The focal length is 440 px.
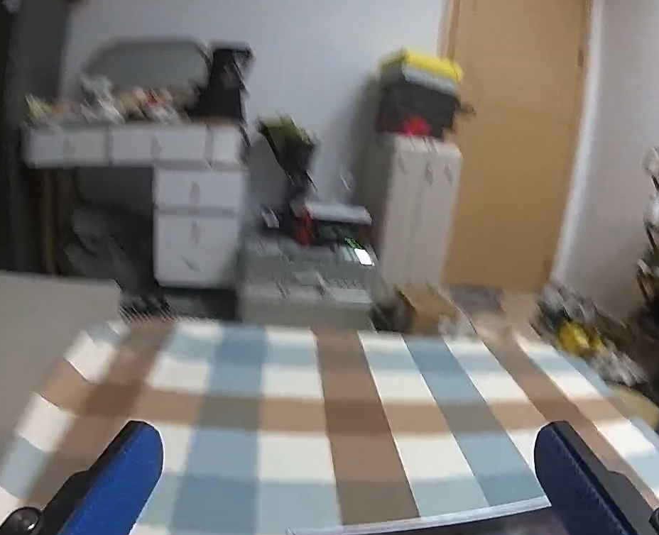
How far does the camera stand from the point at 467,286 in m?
2.343

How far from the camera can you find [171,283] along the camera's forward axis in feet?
5.515

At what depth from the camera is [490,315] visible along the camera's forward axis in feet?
6.526

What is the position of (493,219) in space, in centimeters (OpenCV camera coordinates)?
(88.5, -27.0, 224.6)

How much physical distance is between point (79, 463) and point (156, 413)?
100mm

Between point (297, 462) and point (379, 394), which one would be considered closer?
point (297, 462)

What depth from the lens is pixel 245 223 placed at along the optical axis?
1786 millimetres

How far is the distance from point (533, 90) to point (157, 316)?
214.7 cm

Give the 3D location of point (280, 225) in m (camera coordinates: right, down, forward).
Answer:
(-0.177, -0.149, 1.560)

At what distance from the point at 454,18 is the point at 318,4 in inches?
26.88

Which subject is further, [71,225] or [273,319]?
[71,225]

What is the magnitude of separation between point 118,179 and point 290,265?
1.073m

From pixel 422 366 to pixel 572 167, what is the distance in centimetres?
220.9

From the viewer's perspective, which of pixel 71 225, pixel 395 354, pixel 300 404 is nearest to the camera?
pixel 300 404

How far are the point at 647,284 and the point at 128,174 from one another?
232.7cm

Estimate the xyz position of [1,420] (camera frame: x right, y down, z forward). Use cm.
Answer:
(-29.1, 12.6, 28.6)

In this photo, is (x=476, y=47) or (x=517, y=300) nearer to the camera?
(x=476, y=47)

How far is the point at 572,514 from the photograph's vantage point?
0.075m

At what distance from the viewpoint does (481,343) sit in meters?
0.629

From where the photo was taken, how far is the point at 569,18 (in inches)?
76.08

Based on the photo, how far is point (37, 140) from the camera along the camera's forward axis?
4.690ft

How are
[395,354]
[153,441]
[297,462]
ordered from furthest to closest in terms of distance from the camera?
1. [395,354]
2. [297,462]
3. [153,441]

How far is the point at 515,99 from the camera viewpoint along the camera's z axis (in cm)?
206.0
